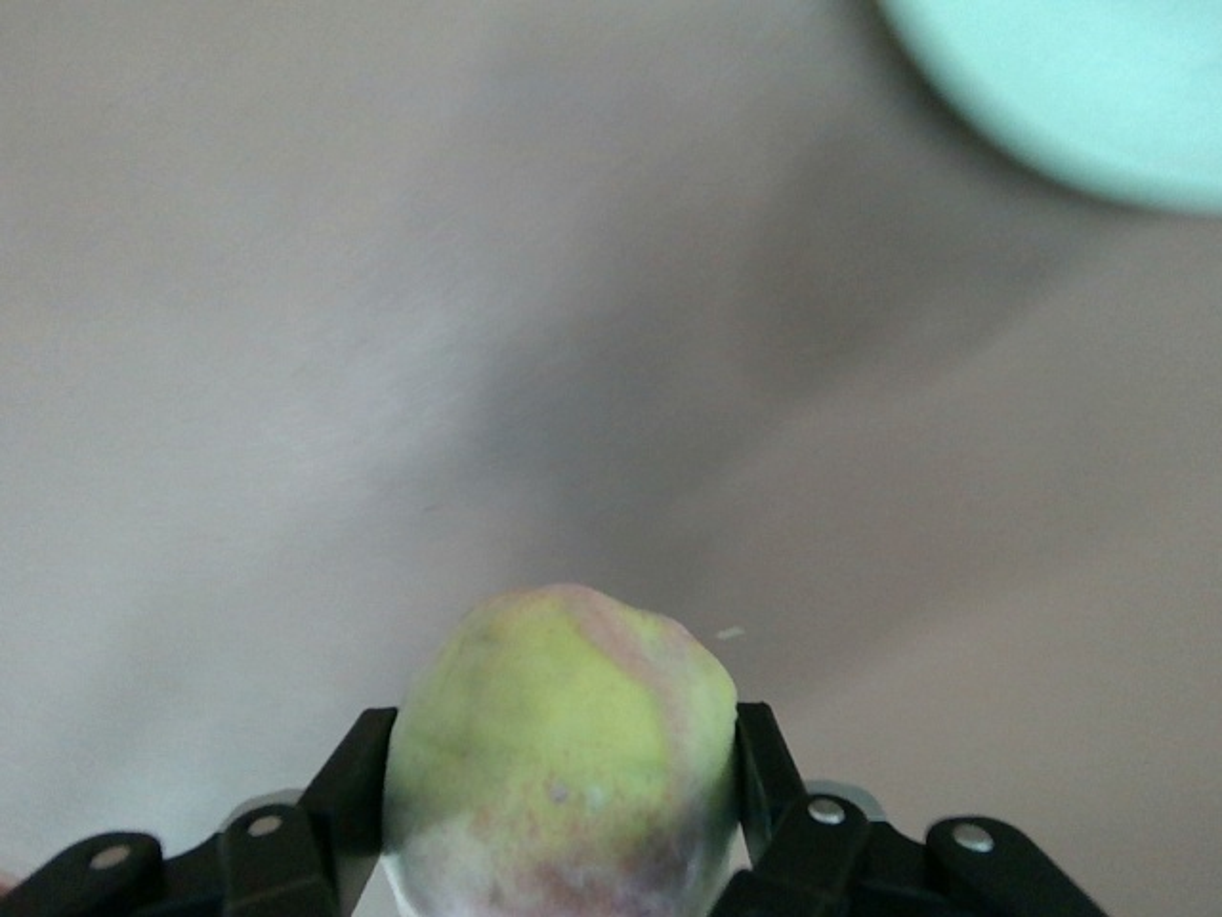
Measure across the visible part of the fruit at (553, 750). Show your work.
True span ≈ 6.0 cm
Opposite edges: (390, 750), (732, 750)
Span in pixels = 732 - 390 = 342 px
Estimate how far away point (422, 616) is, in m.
0.35
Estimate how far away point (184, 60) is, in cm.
23.1
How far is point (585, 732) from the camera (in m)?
0.12
